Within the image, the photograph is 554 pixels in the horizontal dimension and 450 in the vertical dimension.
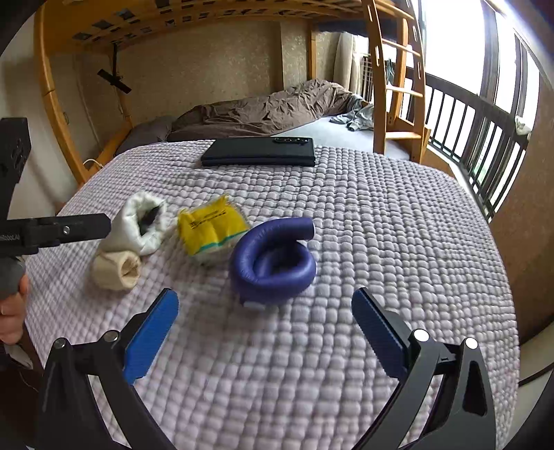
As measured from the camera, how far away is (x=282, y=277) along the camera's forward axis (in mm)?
126

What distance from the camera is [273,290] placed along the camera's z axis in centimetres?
12.4

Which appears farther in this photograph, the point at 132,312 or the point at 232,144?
the point at 232,144

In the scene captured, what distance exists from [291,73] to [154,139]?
1584 mm

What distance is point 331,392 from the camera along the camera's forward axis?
0.334 ft

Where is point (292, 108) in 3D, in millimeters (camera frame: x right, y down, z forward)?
(212, -1010, 1517)

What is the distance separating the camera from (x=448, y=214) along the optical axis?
0.192m

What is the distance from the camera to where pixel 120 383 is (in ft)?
0.133

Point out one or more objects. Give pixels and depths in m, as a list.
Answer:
- quilted bed cover [381,225]: 0.190 m

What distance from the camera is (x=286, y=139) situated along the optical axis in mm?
295

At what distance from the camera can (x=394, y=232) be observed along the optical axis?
18.4 centimetres

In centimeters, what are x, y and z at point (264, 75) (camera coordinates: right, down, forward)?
(-2.1, -173.6, 189.2)

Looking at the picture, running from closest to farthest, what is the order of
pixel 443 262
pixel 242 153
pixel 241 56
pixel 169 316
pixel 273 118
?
pixel 169 316
pixel 443 262
pixel 242 153
pixel 273 118
pixel 241 56

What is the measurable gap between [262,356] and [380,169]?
0.268 meters

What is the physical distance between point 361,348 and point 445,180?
0.298 m

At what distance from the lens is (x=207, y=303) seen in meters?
0.152

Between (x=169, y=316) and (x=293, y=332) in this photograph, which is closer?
(x=169, y=316)

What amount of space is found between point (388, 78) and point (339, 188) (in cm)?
219.8
